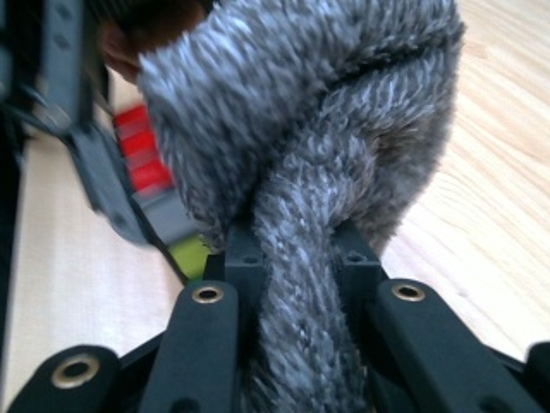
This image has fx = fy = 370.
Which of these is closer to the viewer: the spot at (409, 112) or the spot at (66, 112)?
the spot at (409, 112)

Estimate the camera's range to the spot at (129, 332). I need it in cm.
approx. 18.8 cm

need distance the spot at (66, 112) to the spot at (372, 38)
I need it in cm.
approx. 8.7 cm

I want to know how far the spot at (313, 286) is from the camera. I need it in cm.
approx. 7.4 cm

